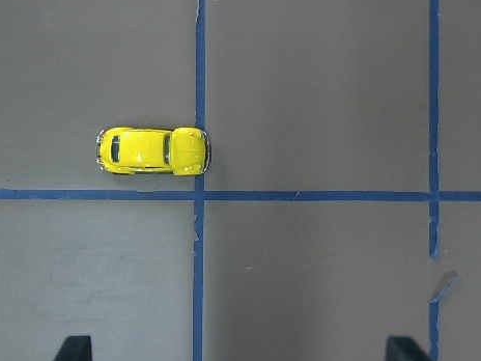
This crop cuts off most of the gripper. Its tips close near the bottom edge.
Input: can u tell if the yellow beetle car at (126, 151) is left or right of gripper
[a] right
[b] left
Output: b
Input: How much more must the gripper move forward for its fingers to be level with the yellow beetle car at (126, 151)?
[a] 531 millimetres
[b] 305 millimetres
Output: b
